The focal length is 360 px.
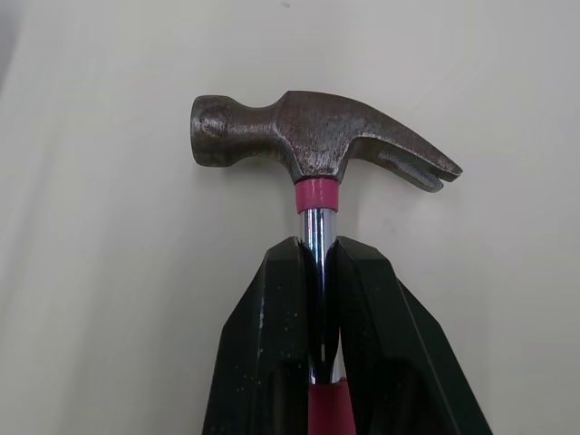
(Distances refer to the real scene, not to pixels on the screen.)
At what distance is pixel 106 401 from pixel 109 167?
7.6cm

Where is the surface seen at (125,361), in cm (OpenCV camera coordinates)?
(-5.2, 4.4, 11.0)

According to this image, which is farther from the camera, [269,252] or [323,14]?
[323,14]

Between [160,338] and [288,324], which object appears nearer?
[288,324]

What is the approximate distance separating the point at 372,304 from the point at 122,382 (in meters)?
0.09

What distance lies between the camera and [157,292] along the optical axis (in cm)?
11.3

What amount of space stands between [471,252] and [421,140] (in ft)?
0.13

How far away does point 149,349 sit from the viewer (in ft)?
0.36

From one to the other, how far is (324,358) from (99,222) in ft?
0.29

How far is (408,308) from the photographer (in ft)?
0.21

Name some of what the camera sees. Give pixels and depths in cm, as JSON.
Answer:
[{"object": "hammer", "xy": [308, 136], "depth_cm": 10.2}]

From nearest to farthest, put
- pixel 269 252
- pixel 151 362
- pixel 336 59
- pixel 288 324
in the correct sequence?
pixel 288 324
pixel 269 252
pixel 151 362
pixel 336 59

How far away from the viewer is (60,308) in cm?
11.4

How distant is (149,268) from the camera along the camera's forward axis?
11.5 cm

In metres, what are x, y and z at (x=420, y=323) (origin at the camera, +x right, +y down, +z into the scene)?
(0.024, 0.019, 0.064)

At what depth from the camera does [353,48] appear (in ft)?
0.44

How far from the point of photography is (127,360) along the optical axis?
0.359 feet

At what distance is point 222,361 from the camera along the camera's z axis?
60mm
